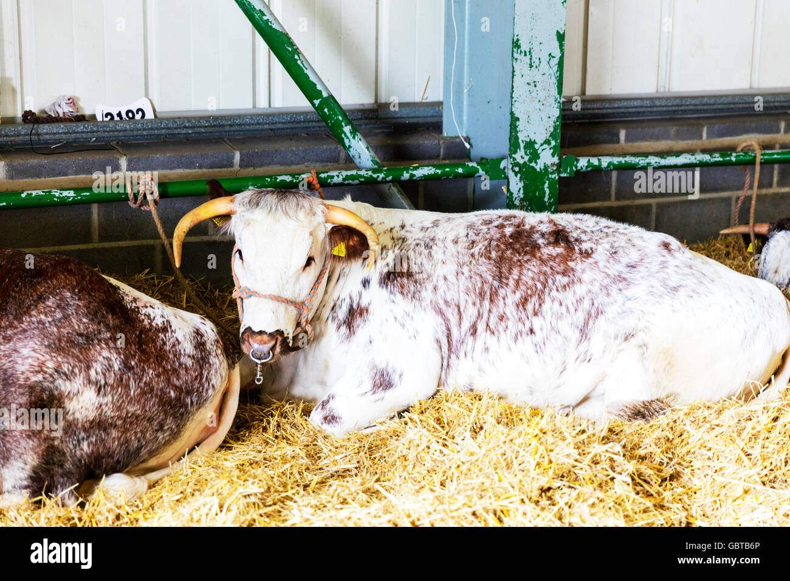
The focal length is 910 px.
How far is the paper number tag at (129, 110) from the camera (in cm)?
477.7
